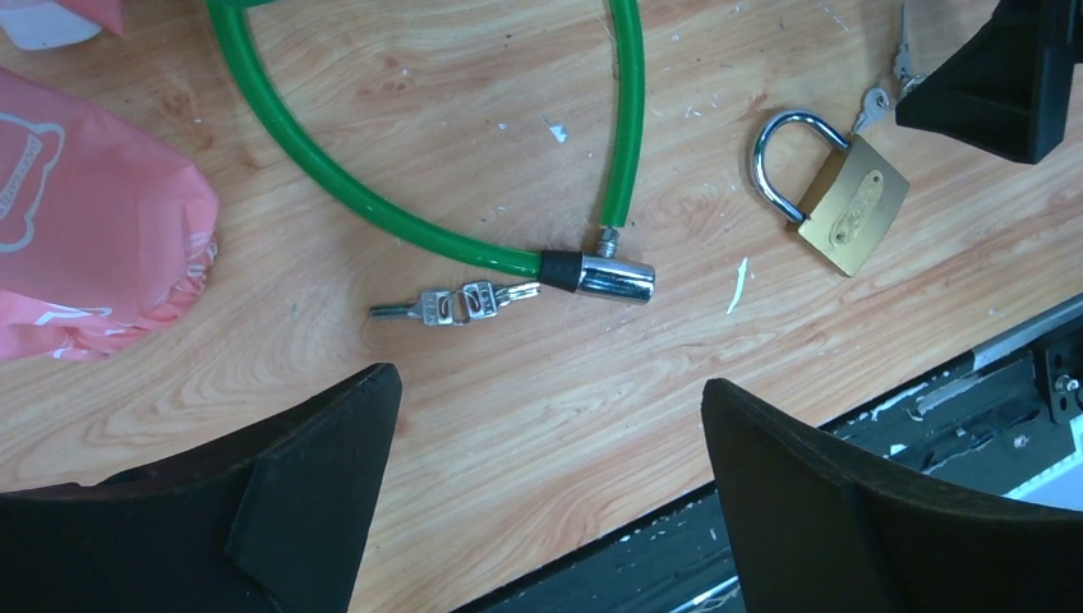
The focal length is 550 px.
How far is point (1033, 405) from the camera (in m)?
0.399
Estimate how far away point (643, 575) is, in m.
0.338
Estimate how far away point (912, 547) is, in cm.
6.1
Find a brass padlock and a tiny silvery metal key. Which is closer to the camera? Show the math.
Brass padlock: pixel (844, 213), depth: about 31.2 cm
Tiny silvery metal key: pixel (445, 307), depth: about 27.5 cm
Comparison: 27.5 < 31.2
Closer: tiny silvery metal key
